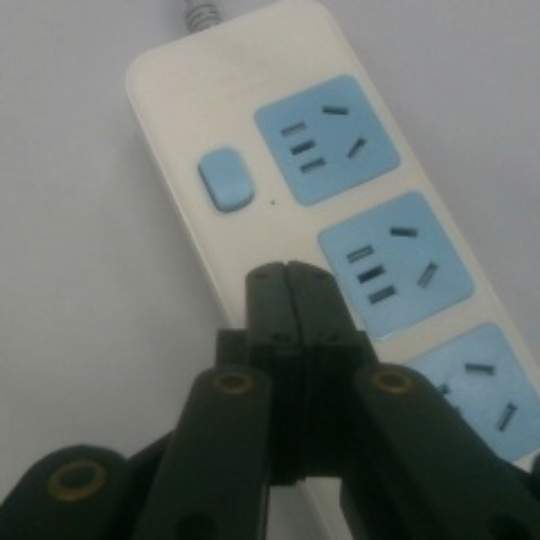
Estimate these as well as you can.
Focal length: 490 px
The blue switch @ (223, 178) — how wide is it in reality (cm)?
Around 1.2 centimetres across.
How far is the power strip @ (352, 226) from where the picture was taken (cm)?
13.8 centimetres from the camera.
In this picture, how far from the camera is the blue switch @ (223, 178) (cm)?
I'd say 14.0 centimetres.
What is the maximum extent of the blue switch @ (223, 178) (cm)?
Roughly 1.9 centimetres at its longest.
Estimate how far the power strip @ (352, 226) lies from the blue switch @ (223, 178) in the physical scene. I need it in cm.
roughly 3.9 centimetres
